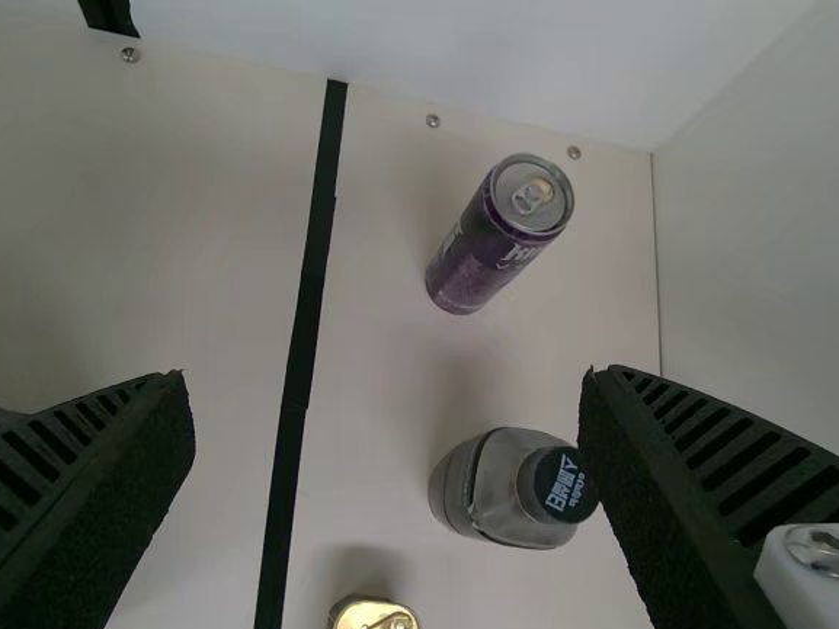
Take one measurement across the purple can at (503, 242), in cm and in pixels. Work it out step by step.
Actual span ≈ 5.2 cm
Opposite edges: (468, 207), (526, 264)
Span in pixels = √((526 − 468)² + (264 − 207)²) = 81 px
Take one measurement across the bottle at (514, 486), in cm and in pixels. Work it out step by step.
Actual span ≈ 6.4 cm
Opposite edges: (501, 544), (528, 431)
Span in pixels = √((528 − 501)² + (544 − 431)²) = 116 px
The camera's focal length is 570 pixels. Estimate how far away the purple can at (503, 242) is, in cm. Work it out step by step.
Depth = focal length × actual span ÷ span in pixels = 570 × 5.2 ÷ 81 = 36.6 cm
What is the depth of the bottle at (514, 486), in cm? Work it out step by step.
Depth = focal length × actual span ÷ span in pixels = 570 × 6.4 ÷ 116 = 31.4 cm
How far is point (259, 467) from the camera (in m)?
0.406
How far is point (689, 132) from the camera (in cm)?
51.4
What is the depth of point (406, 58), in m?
0.475
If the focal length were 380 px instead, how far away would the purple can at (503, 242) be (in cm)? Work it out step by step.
Depth = focal length × actual span ÷ span in pixels = 380 × 5.2 ÷ 81 = 24.4 cm
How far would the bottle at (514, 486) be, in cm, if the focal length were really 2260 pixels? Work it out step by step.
Depth = focal length × actual span ÷ span in pixels = 2260 × 6.4 ÷ 116 = 124.7 cm
